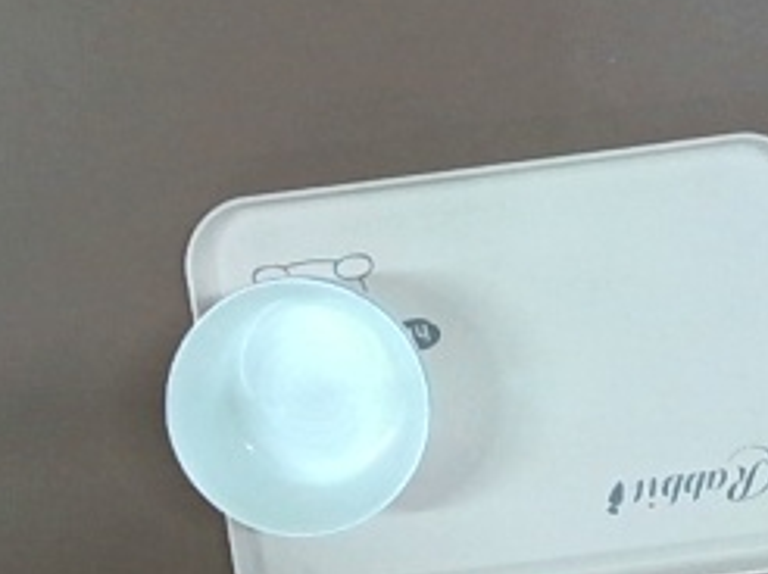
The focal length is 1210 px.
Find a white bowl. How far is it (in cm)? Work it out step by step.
Location: (298, 385)
Edge pixels: (167, 407), (429, 407)
Size in pixels = 429 − 167 = 262 px
Real size ≈ 11.9 cm
Depth = focal length × real size / size in pixels = 1210 × 11.9 / 262 = 55.0 cm
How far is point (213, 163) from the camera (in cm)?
58.7
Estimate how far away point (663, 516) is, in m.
0.61
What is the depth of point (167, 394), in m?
0.60
